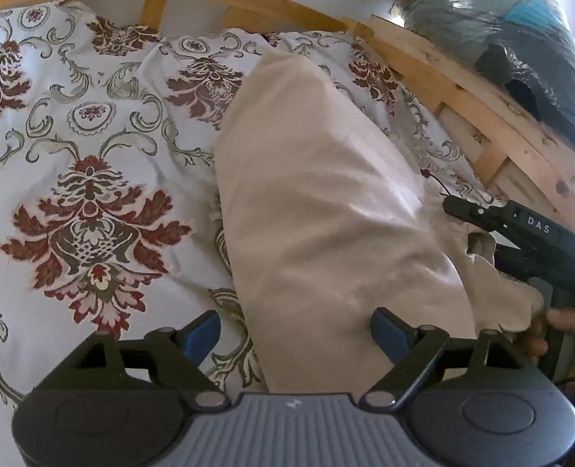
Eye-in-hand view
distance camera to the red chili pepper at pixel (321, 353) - Not in this picture
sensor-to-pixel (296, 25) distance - 578 millimeters
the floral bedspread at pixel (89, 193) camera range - 216 millimeters
